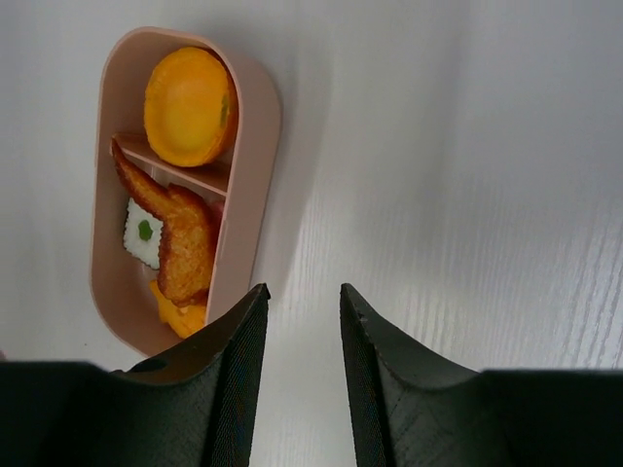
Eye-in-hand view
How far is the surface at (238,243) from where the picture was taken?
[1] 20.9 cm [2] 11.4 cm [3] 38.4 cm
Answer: 1
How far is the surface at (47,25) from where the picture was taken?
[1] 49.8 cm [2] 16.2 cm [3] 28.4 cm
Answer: 3
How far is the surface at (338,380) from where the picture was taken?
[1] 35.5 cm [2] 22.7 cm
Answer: 2
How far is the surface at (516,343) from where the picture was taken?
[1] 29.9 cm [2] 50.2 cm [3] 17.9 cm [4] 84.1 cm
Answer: 3
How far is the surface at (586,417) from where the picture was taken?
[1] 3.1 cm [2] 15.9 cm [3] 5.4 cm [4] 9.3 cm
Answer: 1
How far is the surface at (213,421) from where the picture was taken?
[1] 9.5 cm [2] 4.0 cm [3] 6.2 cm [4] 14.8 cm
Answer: 3
